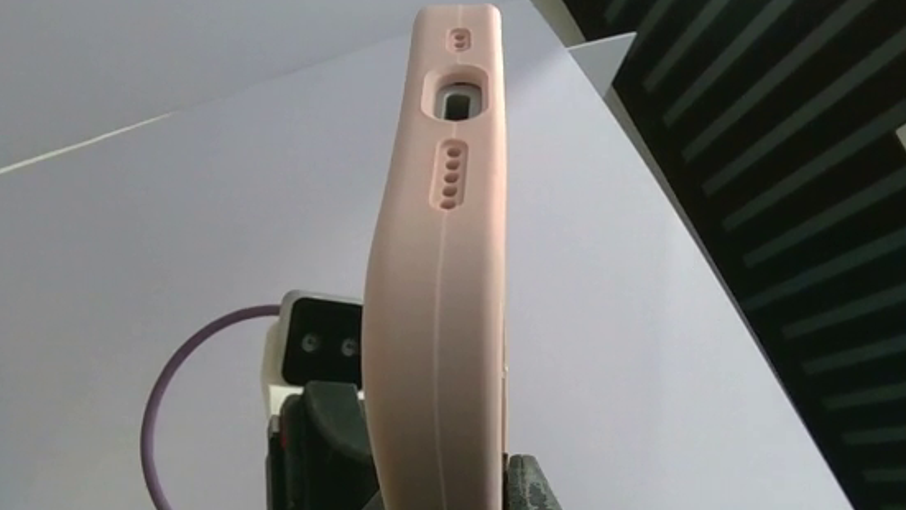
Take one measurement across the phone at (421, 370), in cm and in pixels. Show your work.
Physical size ~ 1.4 cm
Opposite edges: (362, 370), (503, 370)
Apparent size = 503 - 362 = 141 px
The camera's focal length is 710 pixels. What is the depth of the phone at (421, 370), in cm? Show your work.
Depth = focal length * physical size / apparent size = 710 * 1.4 / 141 = 7.0 cm
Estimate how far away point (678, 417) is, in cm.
94.5
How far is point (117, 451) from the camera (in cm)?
77.5
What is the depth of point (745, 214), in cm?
276.9
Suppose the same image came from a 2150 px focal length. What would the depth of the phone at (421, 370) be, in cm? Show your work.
Depth = focal length * physical size / apparent size = 2150 * 1.4 / 141 = 21.3 cm
